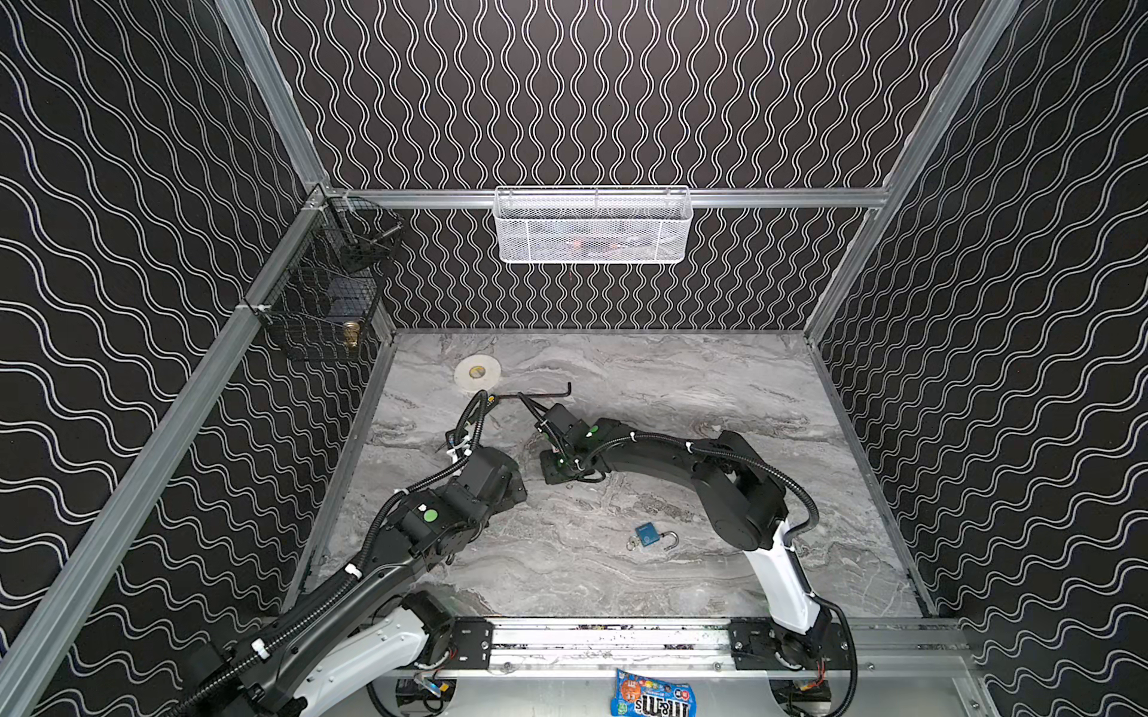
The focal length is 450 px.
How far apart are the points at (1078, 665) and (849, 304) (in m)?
0.78
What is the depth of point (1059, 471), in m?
0.59
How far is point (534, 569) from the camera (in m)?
0.84
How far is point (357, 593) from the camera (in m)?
0.46
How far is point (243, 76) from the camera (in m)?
0.74
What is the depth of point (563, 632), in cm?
78.1
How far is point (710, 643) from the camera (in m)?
0.77
